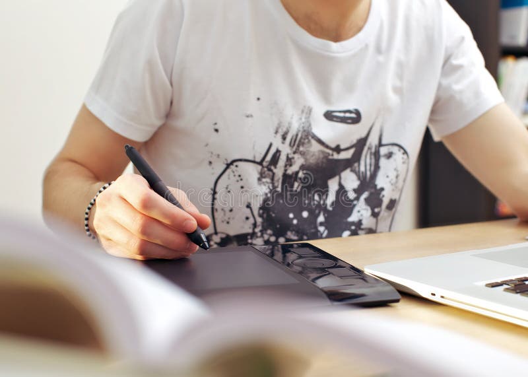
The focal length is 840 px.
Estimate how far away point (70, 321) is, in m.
0.461
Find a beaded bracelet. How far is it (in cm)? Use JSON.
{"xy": [90, 208], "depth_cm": 90.5}
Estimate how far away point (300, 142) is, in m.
1.149
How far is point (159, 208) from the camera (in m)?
0.789
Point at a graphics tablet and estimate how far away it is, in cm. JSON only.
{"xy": [276, 274], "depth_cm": 76.9}
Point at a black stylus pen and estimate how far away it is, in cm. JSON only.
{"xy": [162, 191], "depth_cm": 83.2}
